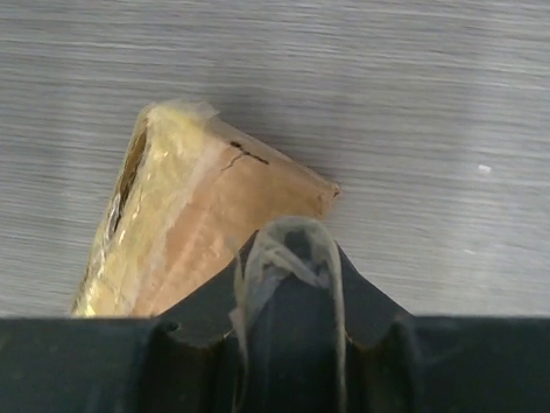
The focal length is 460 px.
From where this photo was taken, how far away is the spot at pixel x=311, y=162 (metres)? 0.229
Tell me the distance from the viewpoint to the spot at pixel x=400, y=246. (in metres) 0.228
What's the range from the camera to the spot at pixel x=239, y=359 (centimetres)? 6.4
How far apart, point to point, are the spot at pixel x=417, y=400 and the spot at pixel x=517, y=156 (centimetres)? 21.2
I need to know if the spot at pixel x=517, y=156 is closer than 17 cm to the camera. No
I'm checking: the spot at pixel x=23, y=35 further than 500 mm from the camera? No
